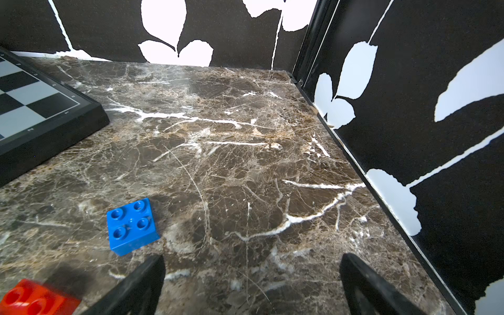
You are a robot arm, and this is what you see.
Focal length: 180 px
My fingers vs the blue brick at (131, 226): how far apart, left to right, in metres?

0.098 m left or so.

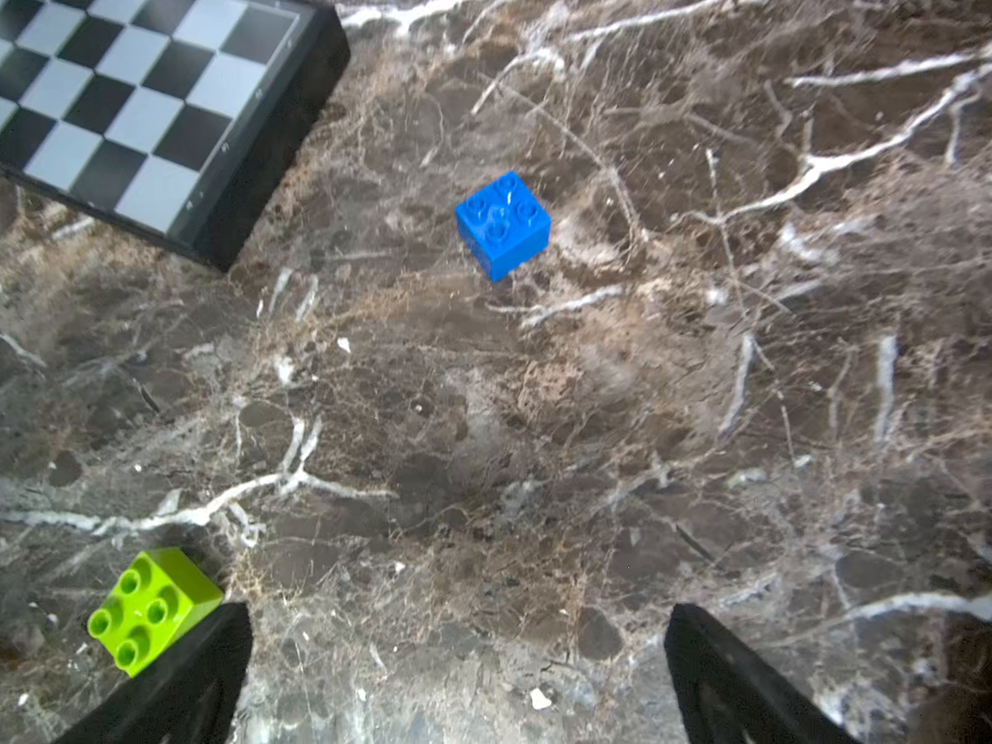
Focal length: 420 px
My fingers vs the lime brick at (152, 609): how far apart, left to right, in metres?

0.116 m left or so.

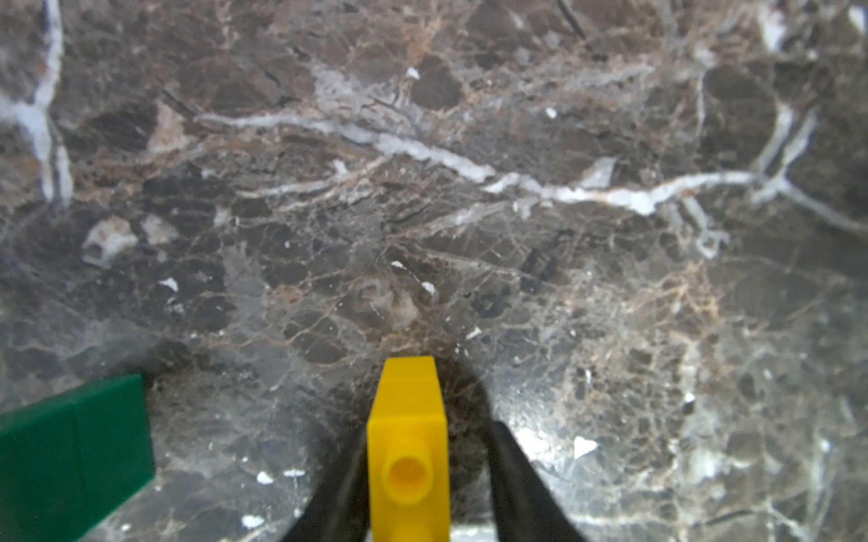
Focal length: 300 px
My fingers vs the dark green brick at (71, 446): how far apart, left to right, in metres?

0.089 m left or so.

